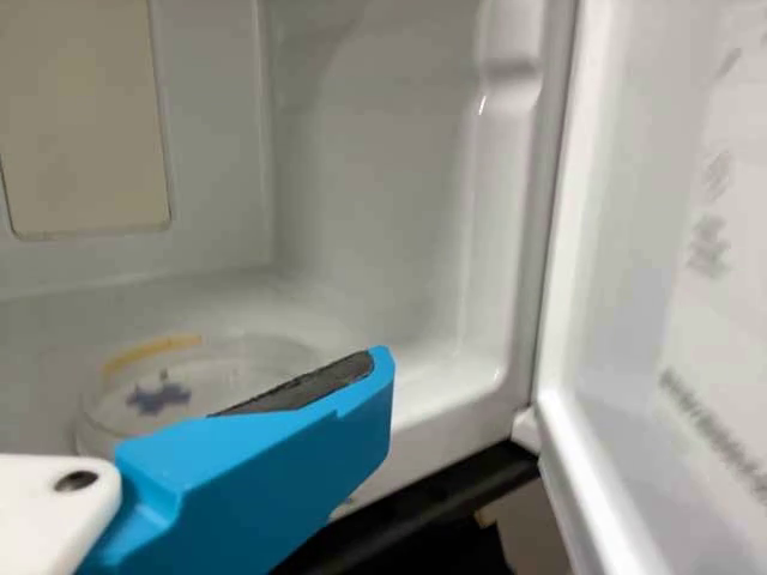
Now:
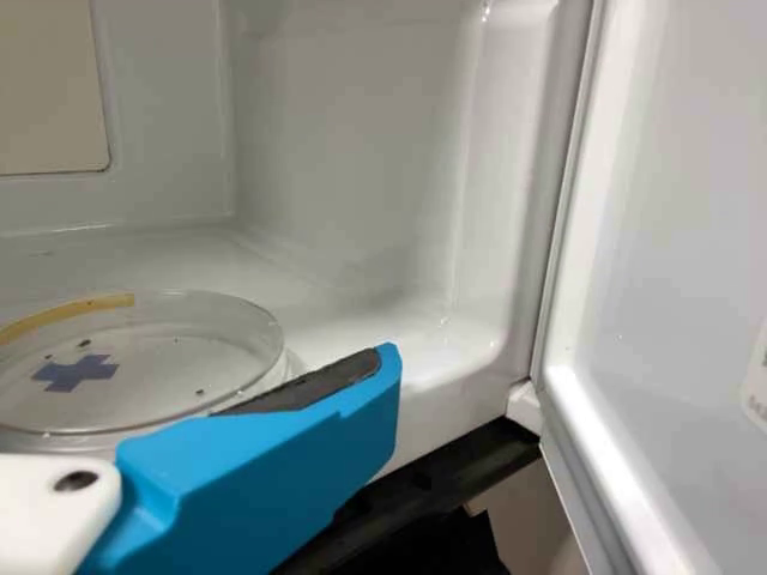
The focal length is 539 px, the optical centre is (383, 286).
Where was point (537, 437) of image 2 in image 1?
[536, 457]
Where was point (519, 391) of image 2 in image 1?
[521, 415]
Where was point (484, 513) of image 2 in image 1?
[493, 525]
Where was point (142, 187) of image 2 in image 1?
[197, 239]
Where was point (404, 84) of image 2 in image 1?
[420, 157]
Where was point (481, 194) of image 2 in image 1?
[483, 248]
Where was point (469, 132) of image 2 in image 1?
[472, 198]
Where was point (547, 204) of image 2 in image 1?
[537, 257]
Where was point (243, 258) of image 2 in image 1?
[283, 300]
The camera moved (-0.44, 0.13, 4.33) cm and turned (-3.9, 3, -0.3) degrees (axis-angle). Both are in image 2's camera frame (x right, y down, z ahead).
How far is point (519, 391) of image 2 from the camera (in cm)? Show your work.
Match in image 1: (521, 415)
Lens distortion: small
Without the rotation = (521, 415) rotated by (3.9, -3, 0.3) degrees = (489, 376)
Parallax in x = 489 - 519 = -30 px
Pixels from centre = 489 - 383 = 106 px
Depth = (focal length · move right - pixels from centre · move ahead) / parallax = (539 · (-0.44) - 106 · 4.33) / (-30) = (-237.16 - 458.98) / (-30) = -696.14 / (-30) = 23.2 cm
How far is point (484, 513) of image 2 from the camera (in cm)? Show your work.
Match in image 1: (493, 525)
Lens distortion: small
Without the rotation = (493, 525) rotated by (3.9, -3, 0.3) degrees = (460, 481)
Parallax in y = 481 - 513 = -32 px
Pixels from centre = 481 - 286 = 195 px
Depth = (focal length · move down - pixels from centre · move ahead) / parallax = (539 · 0.13 - 195 · 4.33) / (-32) = (70.07 - 844.35) / (-32) = -774.28 / (-32) = 24.2 cm
